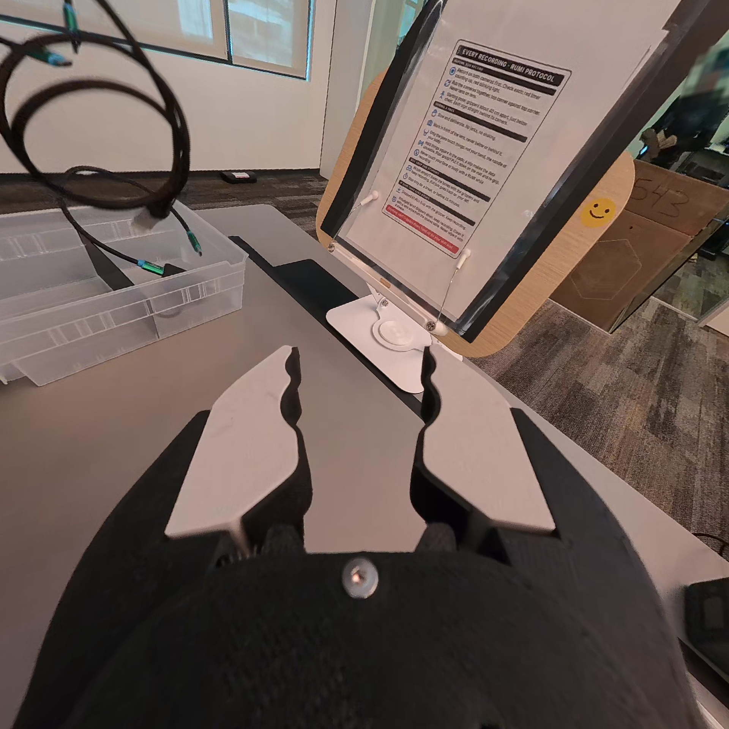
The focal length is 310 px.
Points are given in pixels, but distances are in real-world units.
dist point <273, 146> to point <195, 75>? Roughly is fine. Answer in a sentence.

A straight line from point <273, 146> to point <195, 75> would be 0.8 m long.

Is the camera closer to point <253, 24> than to point <275, 103>? Write 1 for yes and 0 for no.

1

Is point <172, 318> or point <273, 146> the nearer one? Answer in a sentence.

Of point <172, 318> and point <273, 146>, the camera is closer to point <172, 318>.

